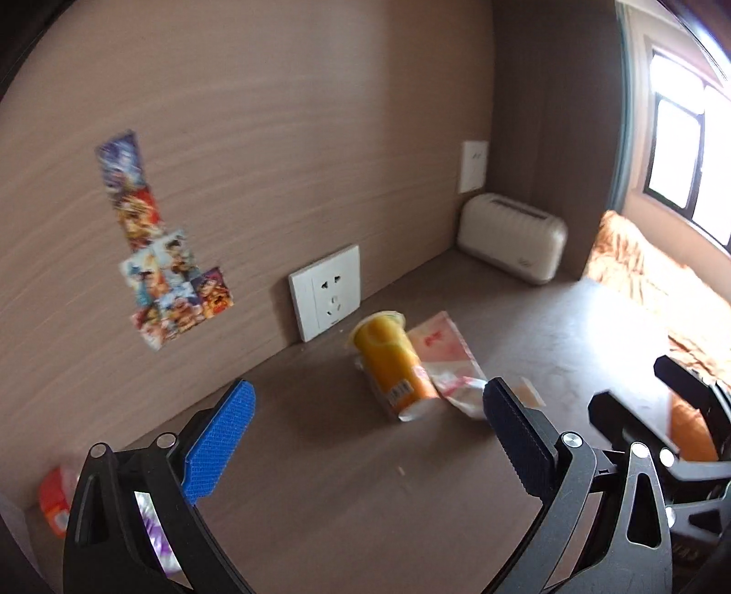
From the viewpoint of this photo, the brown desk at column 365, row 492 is 17.6 cm away.
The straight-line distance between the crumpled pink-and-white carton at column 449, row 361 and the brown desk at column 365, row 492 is 14.5 cm.
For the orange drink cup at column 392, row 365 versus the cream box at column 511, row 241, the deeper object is the cream box.
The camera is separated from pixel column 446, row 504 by 16.4 cm.
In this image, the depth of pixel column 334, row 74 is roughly 17.4 cm.
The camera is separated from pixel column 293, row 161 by 19.8 cm.
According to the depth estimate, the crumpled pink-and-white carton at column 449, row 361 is 26.1 cm from the camera.
